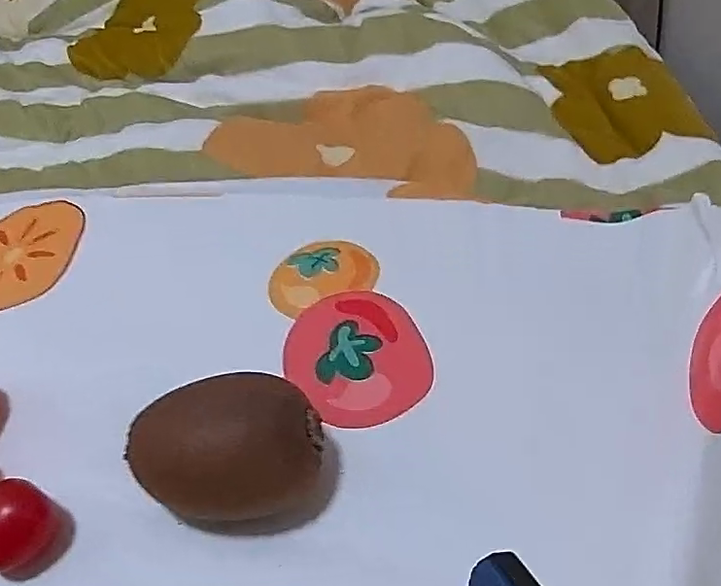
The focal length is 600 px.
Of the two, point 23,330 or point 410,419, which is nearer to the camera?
point 410,419

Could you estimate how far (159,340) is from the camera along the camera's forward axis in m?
0.242

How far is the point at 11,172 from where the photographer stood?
0.678 meters

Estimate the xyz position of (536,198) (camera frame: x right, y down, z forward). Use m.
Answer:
(0.170, -0.092, 0.549)

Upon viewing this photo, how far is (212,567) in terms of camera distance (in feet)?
0.586

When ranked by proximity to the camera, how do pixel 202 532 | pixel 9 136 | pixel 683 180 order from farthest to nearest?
pixel 9 136
pixel 683 180
pixel 202 532

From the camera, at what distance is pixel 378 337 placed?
0.786 feet

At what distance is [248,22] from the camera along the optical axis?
73.6 cm

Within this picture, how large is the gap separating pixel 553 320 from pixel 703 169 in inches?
15.90

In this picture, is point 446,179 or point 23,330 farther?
point 446,179

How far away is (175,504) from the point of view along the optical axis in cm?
17.6

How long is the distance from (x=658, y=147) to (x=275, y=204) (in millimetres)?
459

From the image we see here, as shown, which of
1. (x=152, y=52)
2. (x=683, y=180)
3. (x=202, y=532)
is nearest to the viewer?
(x=202, y=532)

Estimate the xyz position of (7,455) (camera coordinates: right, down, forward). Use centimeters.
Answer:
(-14.2, 6.4, 20.6)

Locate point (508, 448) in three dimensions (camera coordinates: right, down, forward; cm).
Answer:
(5.5, 5.3, 20.6)

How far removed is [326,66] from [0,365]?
22.31 inches

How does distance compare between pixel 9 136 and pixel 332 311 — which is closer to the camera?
pixel 332 311

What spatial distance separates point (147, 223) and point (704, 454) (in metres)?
0.276

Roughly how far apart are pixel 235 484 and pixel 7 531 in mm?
83

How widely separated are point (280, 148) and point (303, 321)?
0.412 metres

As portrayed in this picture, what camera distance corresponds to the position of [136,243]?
0.930ft

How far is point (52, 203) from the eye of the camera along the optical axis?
315 millimetres

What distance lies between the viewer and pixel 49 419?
0.217m
